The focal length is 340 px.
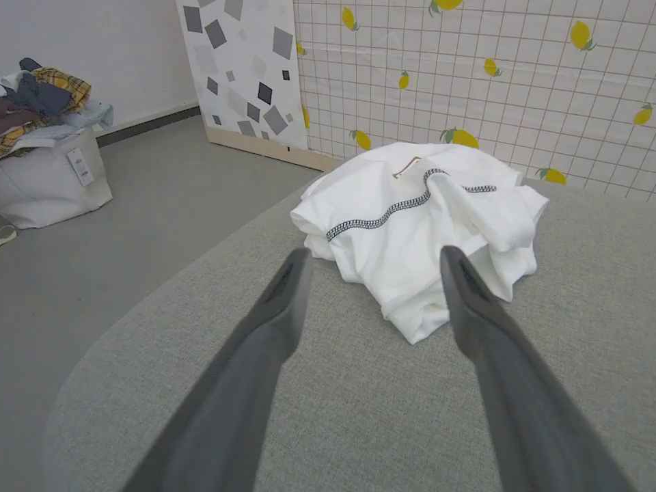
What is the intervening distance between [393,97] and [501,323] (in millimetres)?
1018

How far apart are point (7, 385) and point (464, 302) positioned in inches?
38.96

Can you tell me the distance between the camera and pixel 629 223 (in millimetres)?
326

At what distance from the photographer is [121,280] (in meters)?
0.948

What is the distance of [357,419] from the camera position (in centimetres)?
20.5

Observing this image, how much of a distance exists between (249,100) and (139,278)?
0.759 metres

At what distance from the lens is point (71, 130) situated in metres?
1.078

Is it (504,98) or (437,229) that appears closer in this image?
(437,229)

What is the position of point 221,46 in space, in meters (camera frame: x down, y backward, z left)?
(-0.727, -1.223, 0.388)

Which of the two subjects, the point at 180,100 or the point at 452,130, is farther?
the point at 180,100

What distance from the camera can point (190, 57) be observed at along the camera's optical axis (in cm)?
133.5

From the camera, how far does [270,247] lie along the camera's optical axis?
1.167ft

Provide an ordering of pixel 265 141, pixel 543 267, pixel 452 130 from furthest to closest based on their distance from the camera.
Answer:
pixel 265 141, pixel 452 130, pixel 543 267

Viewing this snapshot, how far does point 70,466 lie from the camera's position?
216 mm

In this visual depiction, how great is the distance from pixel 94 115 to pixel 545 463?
4.659 feet

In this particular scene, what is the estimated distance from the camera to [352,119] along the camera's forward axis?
43.16 inches

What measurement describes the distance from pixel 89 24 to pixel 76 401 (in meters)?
1.709

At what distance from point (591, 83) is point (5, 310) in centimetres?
153.7

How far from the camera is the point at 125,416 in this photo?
0.777 ft

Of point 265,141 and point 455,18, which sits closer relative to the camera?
point 455,18

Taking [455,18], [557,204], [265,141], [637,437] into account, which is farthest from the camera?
[265,141]

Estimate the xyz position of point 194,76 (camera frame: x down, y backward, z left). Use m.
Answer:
(-0.690, -1.388, 0.542)

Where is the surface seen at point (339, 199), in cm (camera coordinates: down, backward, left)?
(-4.2, -29.4, -1.1)
